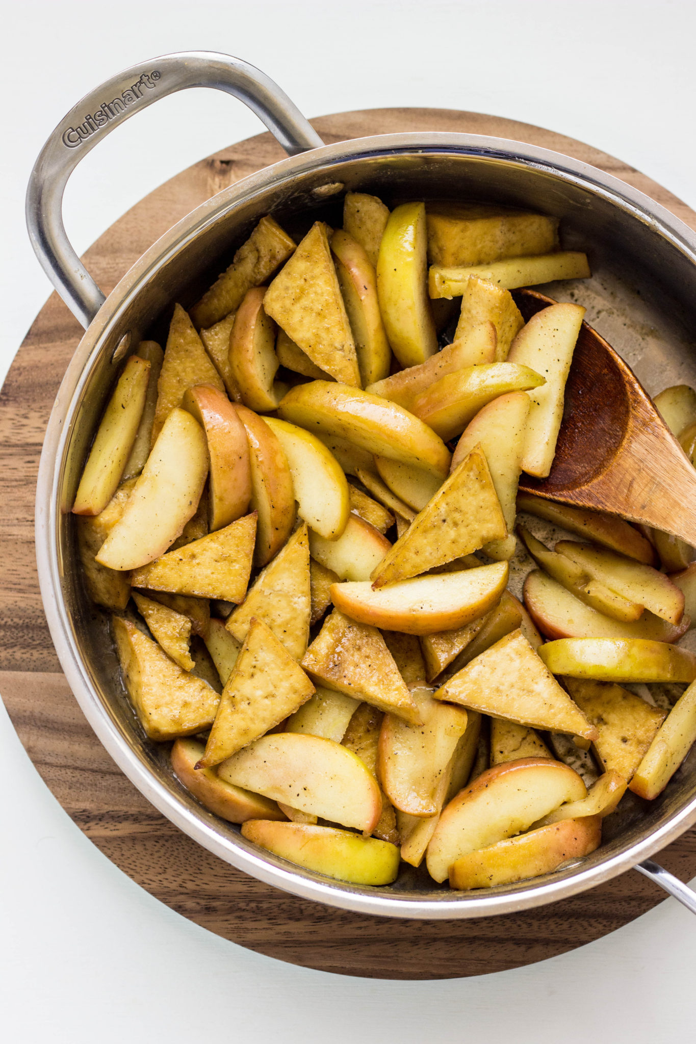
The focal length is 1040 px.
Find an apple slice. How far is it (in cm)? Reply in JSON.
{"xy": [366, 423], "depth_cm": 39.4}
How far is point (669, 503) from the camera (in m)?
0.401
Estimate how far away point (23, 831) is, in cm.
45.4
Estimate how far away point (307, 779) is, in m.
0.392
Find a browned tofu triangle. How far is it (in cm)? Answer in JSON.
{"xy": [315, 307], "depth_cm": 40.5}
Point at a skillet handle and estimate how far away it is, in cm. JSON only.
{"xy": [109, 118], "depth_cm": 36.3}
